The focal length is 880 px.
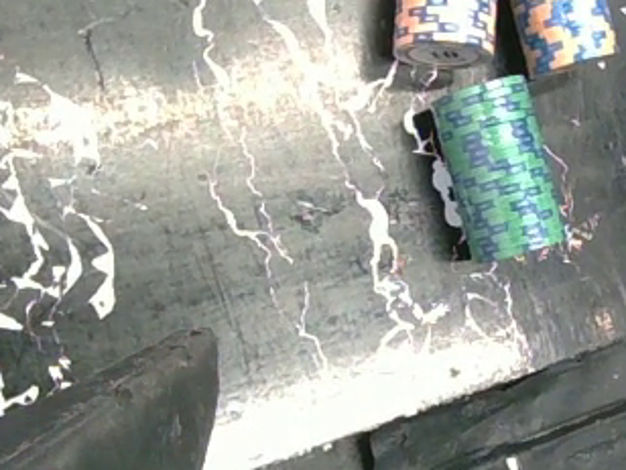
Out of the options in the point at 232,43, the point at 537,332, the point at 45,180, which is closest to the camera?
the point at 45,180

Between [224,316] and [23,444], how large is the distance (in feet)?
0.77

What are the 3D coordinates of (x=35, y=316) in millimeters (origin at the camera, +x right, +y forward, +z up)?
(-90, 319, -28)

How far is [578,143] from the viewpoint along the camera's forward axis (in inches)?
15.15

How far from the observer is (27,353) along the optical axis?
1.040 feet

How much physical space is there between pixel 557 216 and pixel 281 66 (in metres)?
0.12

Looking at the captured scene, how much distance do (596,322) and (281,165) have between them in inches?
6.19

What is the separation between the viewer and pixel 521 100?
334mm

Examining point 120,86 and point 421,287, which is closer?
point 120,86

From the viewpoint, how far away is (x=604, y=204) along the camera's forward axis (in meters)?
0.39

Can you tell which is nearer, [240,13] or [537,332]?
[240,13]

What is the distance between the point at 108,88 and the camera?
33.0 cm

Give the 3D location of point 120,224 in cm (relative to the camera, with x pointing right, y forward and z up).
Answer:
(-6.5, 32.8, 0.3)

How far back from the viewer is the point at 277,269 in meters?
0.34

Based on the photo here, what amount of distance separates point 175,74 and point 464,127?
0.11m

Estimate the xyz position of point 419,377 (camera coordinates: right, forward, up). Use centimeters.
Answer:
(4.4, 35.5, -5.8)

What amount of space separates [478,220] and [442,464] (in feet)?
0.35

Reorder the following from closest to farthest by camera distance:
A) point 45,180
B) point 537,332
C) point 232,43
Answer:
point 45,180 < point 232,43 < point 537,332

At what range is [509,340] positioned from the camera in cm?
36.8

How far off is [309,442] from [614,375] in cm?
14.9

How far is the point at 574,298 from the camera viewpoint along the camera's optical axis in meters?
0.38

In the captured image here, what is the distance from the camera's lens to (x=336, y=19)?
0.36 m

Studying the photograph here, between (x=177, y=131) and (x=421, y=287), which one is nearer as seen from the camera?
(x=177, y=131)
